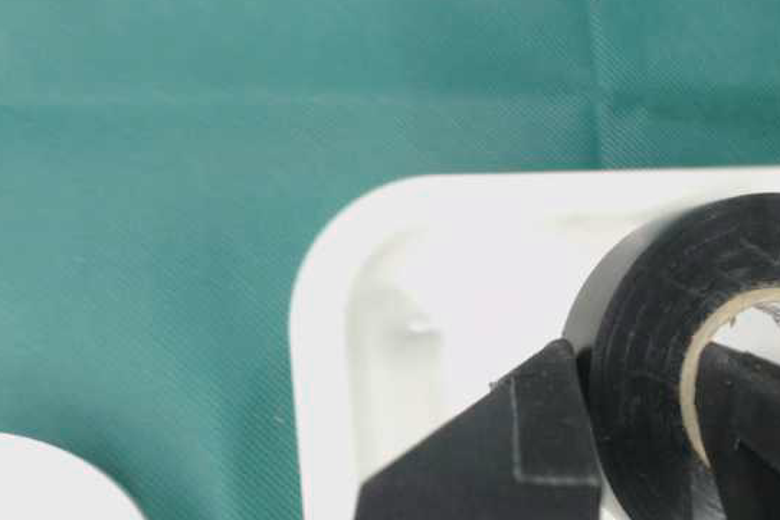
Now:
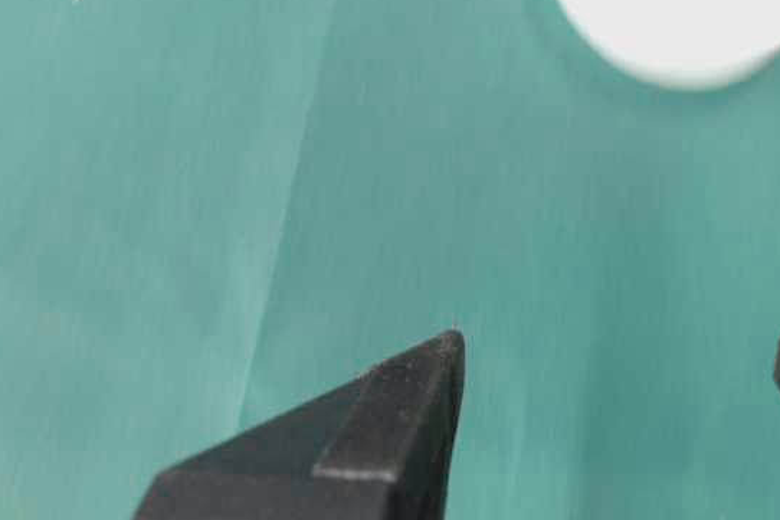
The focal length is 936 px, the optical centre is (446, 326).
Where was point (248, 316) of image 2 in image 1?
out of view
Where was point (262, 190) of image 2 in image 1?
out of view
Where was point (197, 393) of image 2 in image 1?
out of view
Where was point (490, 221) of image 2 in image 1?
out of view
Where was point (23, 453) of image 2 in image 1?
out of view
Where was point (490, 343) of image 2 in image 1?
out of view
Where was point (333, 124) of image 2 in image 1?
out of view
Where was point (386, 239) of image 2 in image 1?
out of view
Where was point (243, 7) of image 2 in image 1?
out of view
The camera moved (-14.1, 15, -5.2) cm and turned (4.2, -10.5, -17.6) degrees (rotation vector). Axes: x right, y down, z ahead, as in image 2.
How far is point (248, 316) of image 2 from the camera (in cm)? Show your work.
Same point in image 1: out of view, so can't triangulate
Estimated depth ≈ 22.5 cm
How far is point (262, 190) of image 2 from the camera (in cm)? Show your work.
Same point in image 1: out of view, so can't triangulate
Estimated depth ≈ 23.1 cm
